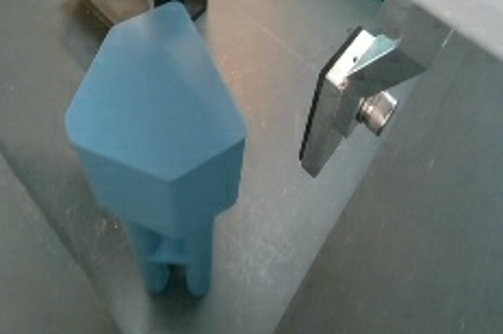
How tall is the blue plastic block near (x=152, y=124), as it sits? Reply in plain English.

It stands 15.1 cm high.

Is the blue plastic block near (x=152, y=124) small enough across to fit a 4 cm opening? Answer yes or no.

no

